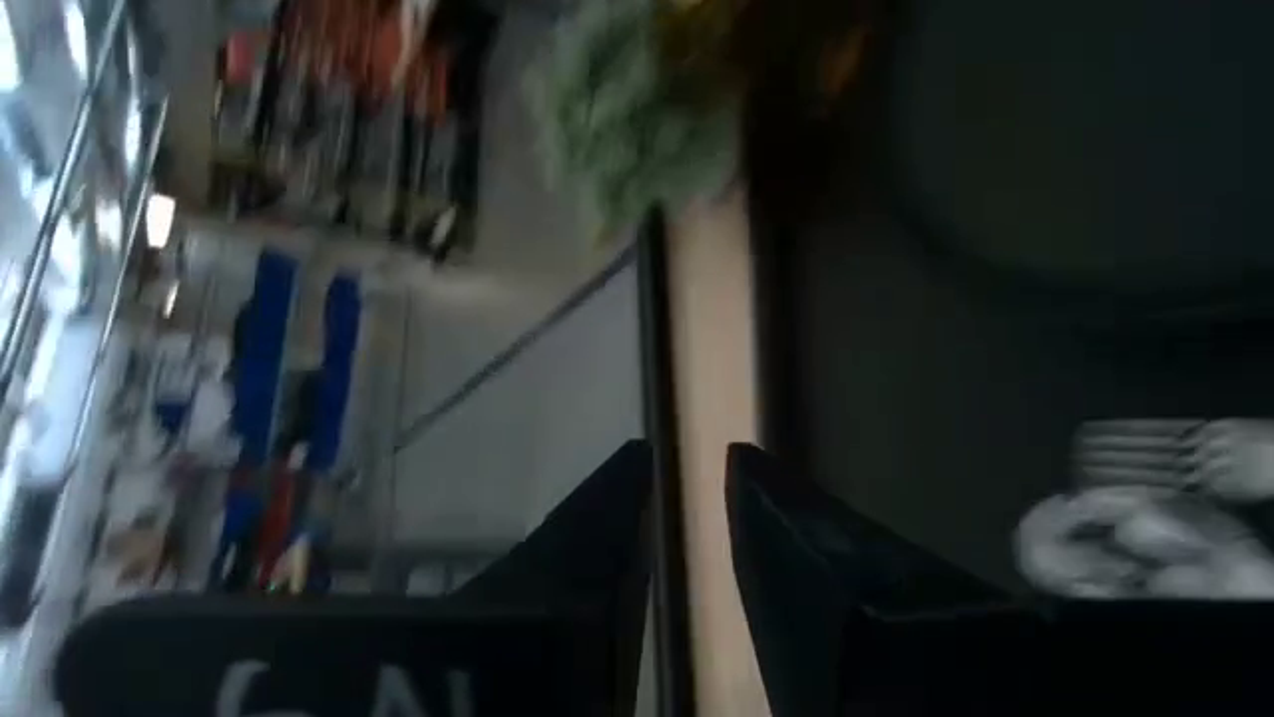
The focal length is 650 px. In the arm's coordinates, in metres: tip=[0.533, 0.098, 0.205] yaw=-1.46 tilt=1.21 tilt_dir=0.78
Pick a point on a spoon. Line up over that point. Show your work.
Spoon: pixel (1105, 548)
Spot straight below the gripper: (1216, 572)
Error right in the picture ≈ -0.026 m
Error up in the picture ≈ 0.011 m
Picture right, in the arm's axes = (cos(yaw), sin(yaw)) = (cos(-1.46), sin(-1.46)) = (0.111, -0.994)
Picture up, in the arm's axes = (-sin(yaw), cos(yaw)) = (0.994, 0.111)
Move = error right × picture right + error up × picture up = -0.026 × (0.111, -0.994) + 0.011 × (0.994, 0.111) = (0.008, 0.027) m
New position = tip + move = (0.533, 0.098) + (0.008, 0.027) = (0.541, 0.125) m
Distance to move = √(0.008² + 0.027²) = 0.028 m
Lined up before the move (within 0.02 m)? 0.028 ≥ 0.02, so no
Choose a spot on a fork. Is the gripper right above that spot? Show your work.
Fork: pixel (1175, 457)
Spot straight below the gripper: (1216, 572)
Error right in the picture ≈ 0.000 m
Error up in the picture ≈ 0.038 m
Picture right, in the arm's axes = (cos(yaw), sin(yaw)) = (cos(-1.46), sin(-1.46)) = (0.111, -0.994)
Picture up, in the arm's axes = (-sin(yaw), cos(yaw)) = (0.994, 0.111)
Move = error right × picture right + error up × picture up = 0.000 × (0.111, -0.994) + 0.038 × (0.994, 0.111) = (0.038, 0.004) m
New position = tip + move = (0.533, 0.098) + (0.038, 0.004) = (0.571, 0.102) m
Distance to move = √(0.038² + 0.004²) = 0.038 m
Lined up (within 0.02 m)? 0.038 ≥ 0.02, so no
